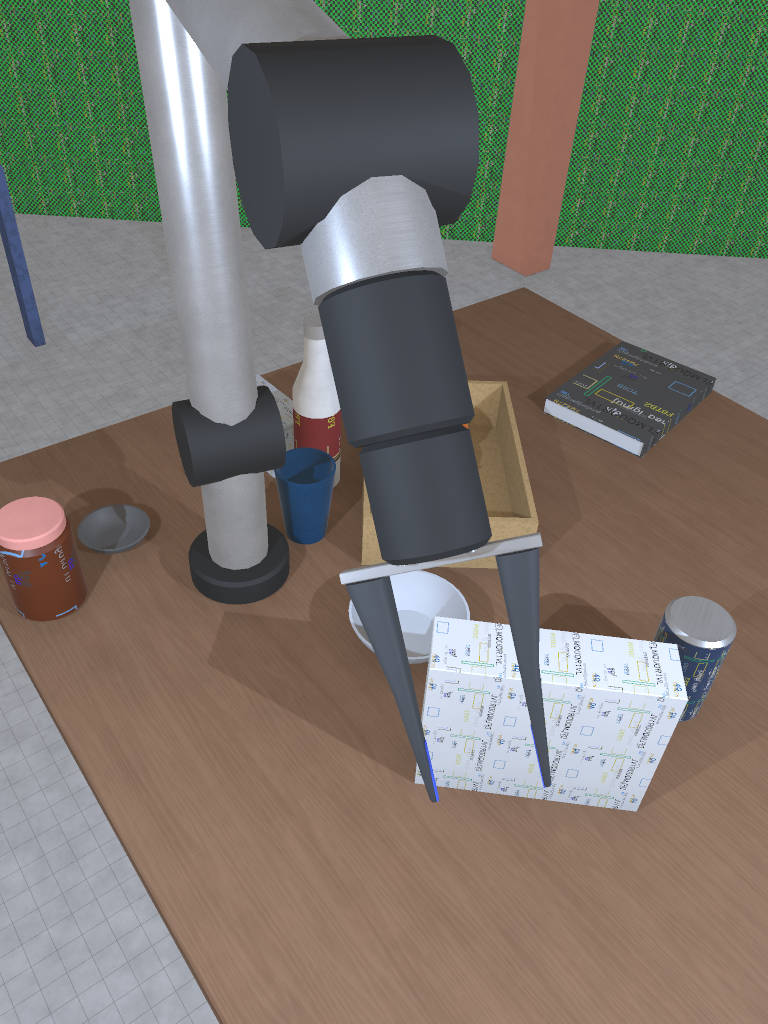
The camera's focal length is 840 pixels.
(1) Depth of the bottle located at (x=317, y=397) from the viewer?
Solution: 1007 mm
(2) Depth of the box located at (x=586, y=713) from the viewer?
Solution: 686 mm
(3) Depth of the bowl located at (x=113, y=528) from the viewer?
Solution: 1021 mm
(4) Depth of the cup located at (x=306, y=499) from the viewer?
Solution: 964 mm
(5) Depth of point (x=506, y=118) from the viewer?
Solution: 3727 mm
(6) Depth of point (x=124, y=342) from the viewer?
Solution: 3212 mm
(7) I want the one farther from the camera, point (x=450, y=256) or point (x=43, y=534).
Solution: Point (x=450, y=256)
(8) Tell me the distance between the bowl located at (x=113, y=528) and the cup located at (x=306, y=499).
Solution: 249 mm
